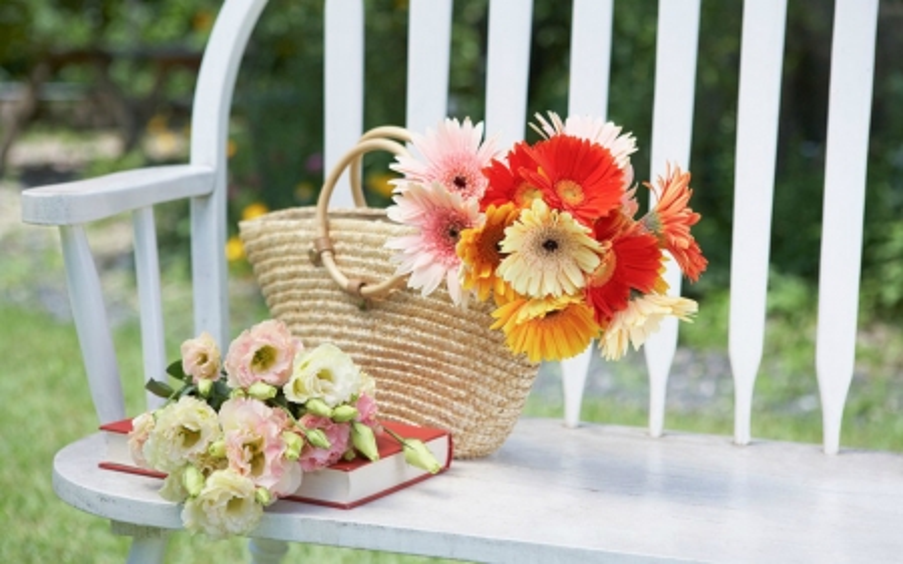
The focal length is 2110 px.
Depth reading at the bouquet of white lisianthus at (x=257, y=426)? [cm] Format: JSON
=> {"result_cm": 132}
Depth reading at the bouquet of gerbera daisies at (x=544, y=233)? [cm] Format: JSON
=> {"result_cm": 136}
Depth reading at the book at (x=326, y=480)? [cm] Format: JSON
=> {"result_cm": 135}
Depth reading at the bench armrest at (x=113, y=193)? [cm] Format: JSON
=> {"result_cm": 150}
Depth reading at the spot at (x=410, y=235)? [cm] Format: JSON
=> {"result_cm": 141}
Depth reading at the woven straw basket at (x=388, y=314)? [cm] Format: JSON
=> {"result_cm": 149}
